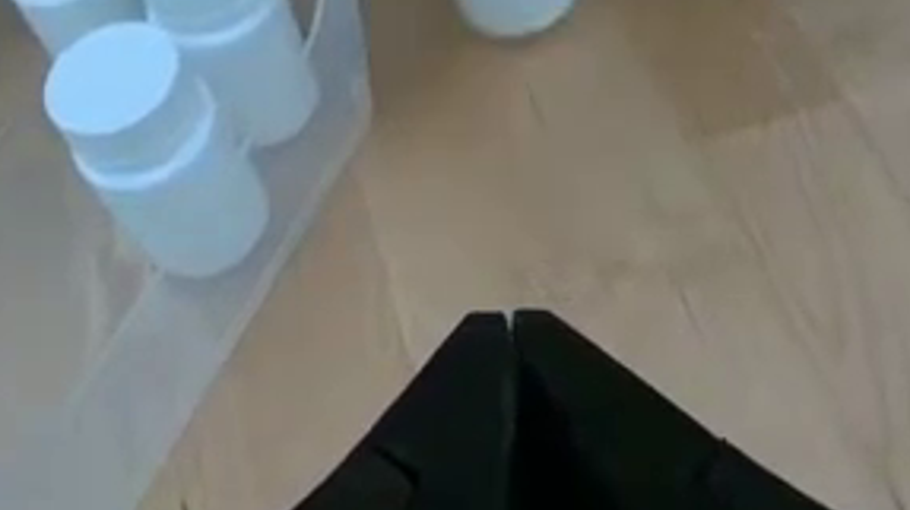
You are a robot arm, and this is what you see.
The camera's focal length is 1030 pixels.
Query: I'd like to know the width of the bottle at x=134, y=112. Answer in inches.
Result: 1.5
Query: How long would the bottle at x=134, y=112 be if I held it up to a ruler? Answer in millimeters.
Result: 75
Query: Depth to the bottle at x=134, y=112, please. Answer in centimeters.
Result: 24.7
